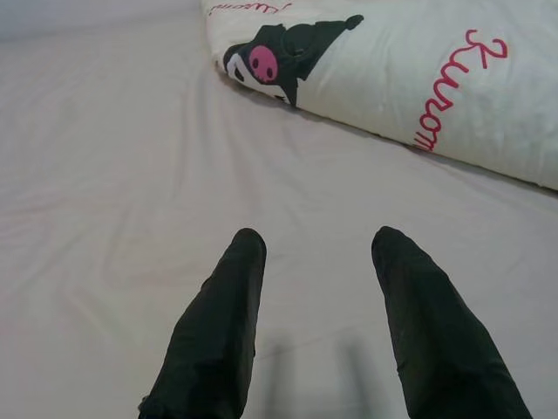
Operator: farther from camera: the spot at pixel (308, 32) or the spot at pixel (499, 365)?
Robot: the spot at pixel (308, 32)
Operator: please estimate depth for the spot at pixel (193, 137)
Roughly is fine.
Robot: 44 cm
Operator: Are the camera and the spot at pixel (490, 131) separated by more than 70 cm? Return a boolean.
Robot: false
Operator: camera to the spot at pixel (492, 51) distance pls
Roughly is fine.
Robot: 30 cm
Operator: What distance is the spot at pixel (106, 22) from the camera at? Roughly is fine.
Robot: 81 cm
Operator: dist the spot at pixel (234, 30) to the spot at pixel (106, 22)? Roughly is fine.
Robot: 47 cm
